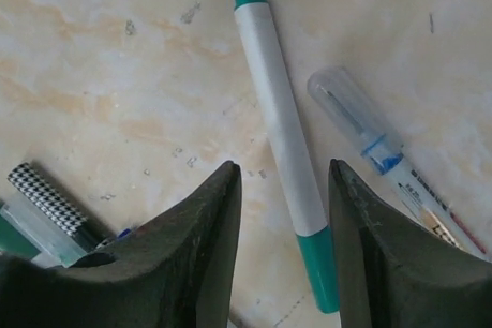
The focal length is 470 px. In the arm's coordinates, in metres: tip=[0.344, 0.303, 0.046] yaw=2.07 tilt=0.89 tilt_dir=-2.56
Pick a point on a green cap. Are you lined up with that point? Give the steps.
Green cap: at (317, 252)
Spot straight below the gripper: (292, 164)
Offset right in the picture: about 0.010 m
Offset up in the picture: about -0.033 m
Picture right, in the arm's axes = (cos(yaw), sin(yaw)) = (cos(2.07), sin(2.07)) = (-0.479, 0.878)
Picture up, in the arm's axes = (-sin(yaw), cos(yaw)) = (-0.878, -0.479)
Move = offset right * picture right + offset up * picture up = 0.010 * (-0.479, 0.878) + (-0.033) * (-0.878, -0.479) = (0.024, 0.025) m
Goal = tip + move = (0.344, 0.303) + (0.024, 0.025) = (0.368, 0.328) m
Distance to move = sqrt(0.024^2 + 0.025^2) = 0.035 m
Lined up (within 0.02 m)? 0.035 >= 0.02, so no
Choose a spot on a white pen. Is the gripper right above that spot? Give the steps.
White pen: at (348, 107)
Spot straight below the gripper: (292, 164)
Offset right in the picture: about 0.020 m
Offset up in the picture: about 0.021 m
Picture right, in the arm's axes = (cos(yaw), sin(yaw)) = (cos(2.07), sin(2.07)) = (-0.479, 0.878)
Picture up, in the arm's axes = (-sin(yaw), cos(yaw)) = (-0.878, -0.479)
Move = offset right * picture right + offset up * picture up = 0.020 * (-0.479, 0.878) + 0.021 * (-0.878, -0.479) = (-0.028, 0.008) m
Goal = tip + move = (0.344, 0.303) + (-0.028, 0.008) = (0.316, 0.311) m
Distance to move = sqrt((-0.028)^2 + 0.008^2) = 0.029 m
Lined up (within 0.02 m)? 0.029 >= 0.02, so no
